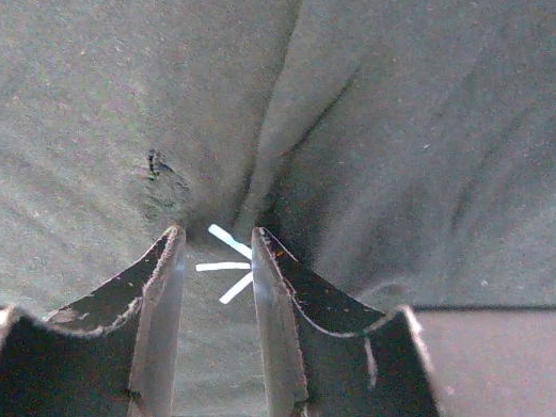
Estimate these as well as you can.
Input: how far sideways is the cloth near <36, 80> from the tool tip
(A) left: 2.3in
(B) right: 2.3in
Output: A
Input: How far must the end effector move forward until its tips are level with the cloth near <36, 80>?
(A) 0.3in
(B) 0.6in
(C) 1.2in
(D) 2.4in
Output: C
